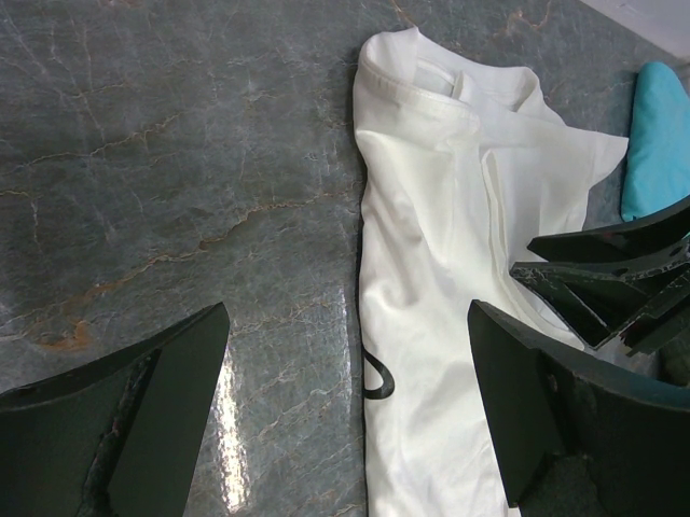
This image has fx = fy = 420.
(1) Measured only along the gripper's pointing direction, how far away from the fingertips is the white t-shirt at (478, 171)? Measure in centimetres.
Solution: Something like 17.4 centimetres.
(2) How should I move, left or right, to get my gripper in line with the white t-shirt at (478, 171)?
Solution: Going by the photo, right.
